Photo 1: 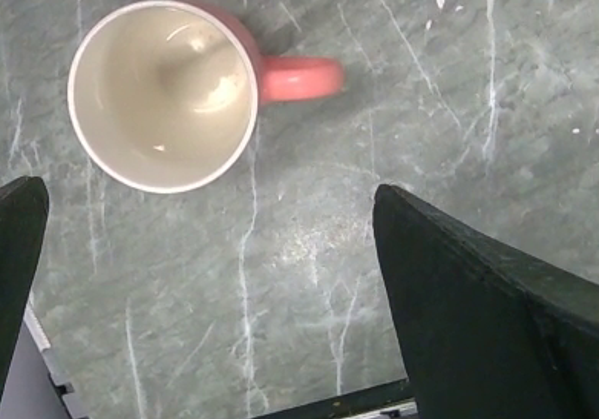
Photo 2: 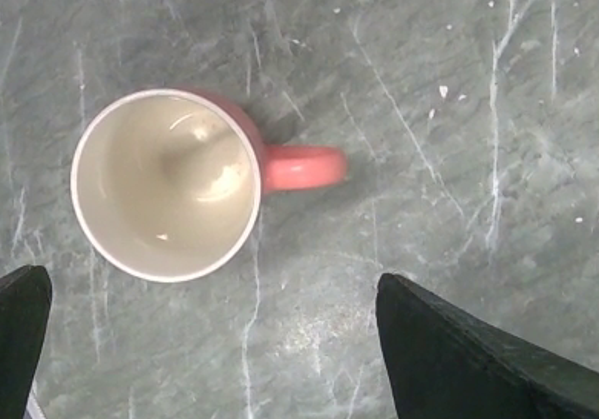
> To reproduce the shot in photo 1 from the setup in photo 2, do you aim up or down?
down
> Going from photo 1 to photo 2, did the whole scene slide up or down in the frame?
down
